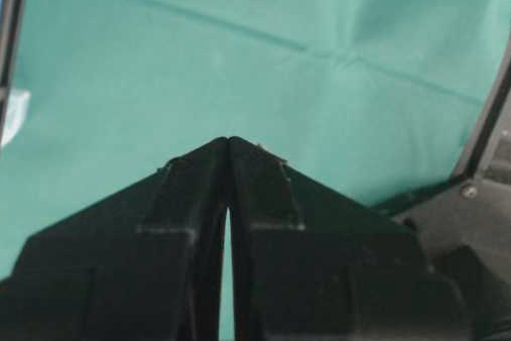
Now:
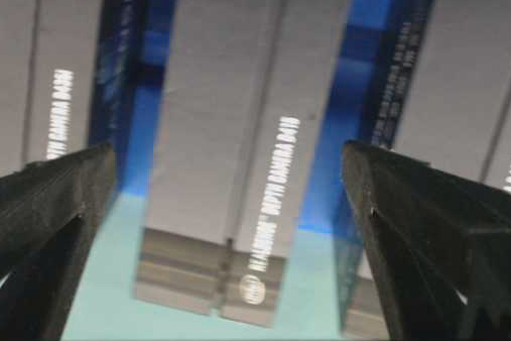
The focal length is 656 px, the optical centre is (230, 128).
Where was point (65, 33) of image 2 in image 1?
out of view
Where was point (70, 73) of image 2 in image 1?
out of view
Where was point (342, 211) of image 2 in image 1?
out of view
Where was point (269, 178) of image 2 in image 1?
out of view
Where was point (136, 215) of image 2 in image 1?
out of view
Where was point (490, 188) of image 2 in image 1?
on the gripper
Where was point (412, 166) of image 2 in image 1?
on the gripper
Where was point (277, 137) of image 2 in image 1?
out of view
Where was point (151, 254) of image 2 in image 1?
out of view
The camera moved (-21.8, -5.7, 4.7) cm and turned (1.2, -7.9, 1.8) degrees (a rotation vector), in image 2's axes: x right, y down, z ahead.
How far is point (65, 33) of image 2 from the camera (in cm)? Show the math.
In image 1: out of view, so can't triangulate
Depth ≈ 22.2 cm
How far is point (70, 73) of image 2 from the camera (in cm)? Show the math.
In image 1: out of view, so can't triangulate
Depth ≈ 22.6 cm
